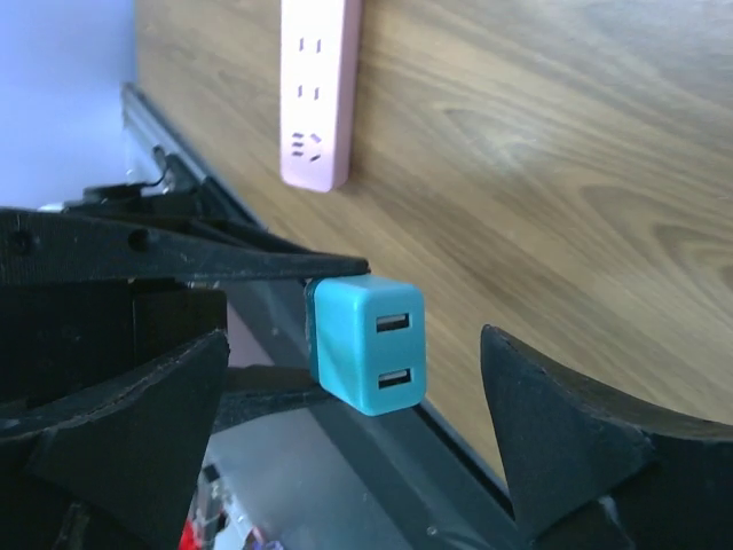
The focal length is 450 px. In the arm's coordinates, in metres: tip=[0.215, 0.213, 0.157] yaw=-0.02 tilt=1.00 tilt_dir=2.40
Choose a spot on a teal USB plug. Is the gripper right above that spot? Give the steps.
Teal USB plug: at (364, 317)
Where the gripper would land: (352, 336)
Gap right in the image ≈ 0.007 m
Gap up in the image ≈ 0.009 m
Image right, in the arm's axes = (cos(yaw), sin(yaw)) = (cos(-0.02), sin(-0.02)) = (1.000, -0.020)
Image up, in the arm's axes = (-sin(yaw), cos(yaw)) = (0.020, 1.000)
Move = gap right × image right + gap up × image up = 0.007 × (1.000, -0.020) + 0.009 × (0.020, 1.000) = (0.007, 0.009) m
New position = tip + move = (0.215, 0.213) + (0.007, 0.009) = (0.222, 0.222) m
Length of the move = √(0.007² + 0.009²) = 0.011 m
Lined up (within 0.02 m)? 0.011 < 0.02, so yes
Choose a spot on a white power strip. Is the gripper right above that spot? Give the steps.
White power strip: at (318, 39)
Where the gripper would land: (352, 336)
Gap right in the image ≈ -0.144 m
Gap up in the image ≈ 0.124 m
Image right, in the arm's axes = (cos(yaw), sin(yaw)) = (cos(-0.02), sin(-0.02)) = (1.000, -0.020)
Image up, in the arm's axes = (-sin(yaw), cos(yaw)) = (0.020, 1.000)
Move = gap right × image right + gap up × image up = -0.144 × (1.000, -0.020) + 0.124 × (0.020, 1.000) = (-0.142, 0.127) m
New position = tip + move = (0.215, 0.213) + (-0.142, 0.127) = (0.073, 0.340) m
Length of the move = √((-0.142)² + 0.127²) = 0.191 m
Lined up (within 0.02 m)? 0.191 ≥ 0.02, so no
